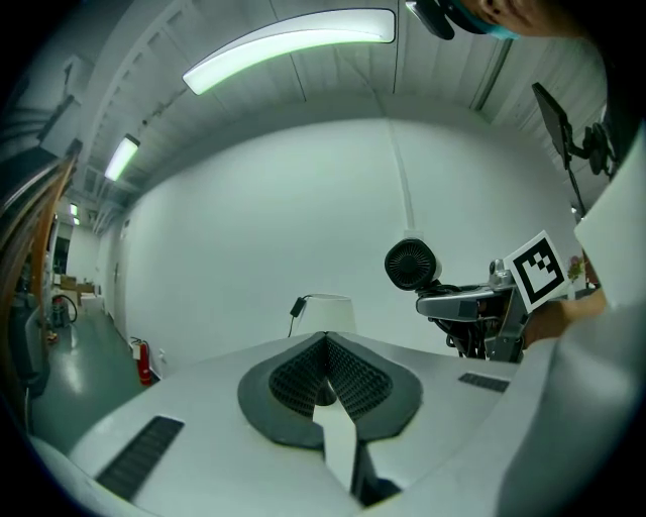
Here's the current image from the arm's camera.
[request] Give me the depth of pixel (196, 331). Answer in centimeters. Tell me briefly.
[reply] Pixel (196, 331) appears at a camera distance of 73.2 cm.
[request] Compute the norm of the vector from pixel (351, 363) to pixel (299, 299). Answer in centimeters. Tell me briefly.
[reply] Between pixel (351, 363) and pixel (299, 299), the distance is 36.8 cm.
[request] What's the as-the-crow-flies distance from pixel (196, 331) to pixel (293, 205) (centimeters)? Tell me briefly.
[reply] From pixel (196, 331) to pixel (293, 205) it is 97.2 cm.
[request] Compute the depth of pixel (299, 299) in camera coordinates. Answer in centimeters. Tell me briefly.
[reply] The depth of pixel (299, 299) is 43.0 cm.
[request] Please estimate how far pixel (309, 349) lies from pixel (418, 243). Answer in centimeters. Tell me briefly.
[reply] distance from pixel (309, 349) to pixel (418, 243) is roughly 19.0 cm
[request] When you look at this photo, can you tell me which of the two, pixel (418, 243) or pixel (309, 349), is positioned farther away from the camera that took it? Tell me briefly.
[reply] Between pixel (418, 243) and pixel (309, 349), the object deeper in the scene is pixel (418, 243).
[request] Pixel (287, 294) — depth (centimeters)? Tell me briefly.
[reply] Pixel (287, 294) is at a depth of 65.4 cm.
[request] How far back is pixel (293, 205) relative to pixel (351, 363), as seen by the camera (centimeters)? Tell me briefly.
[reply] Compared with pixel (351, 363), pixel (293, 205) is farther from the lens by 64.3 cm.
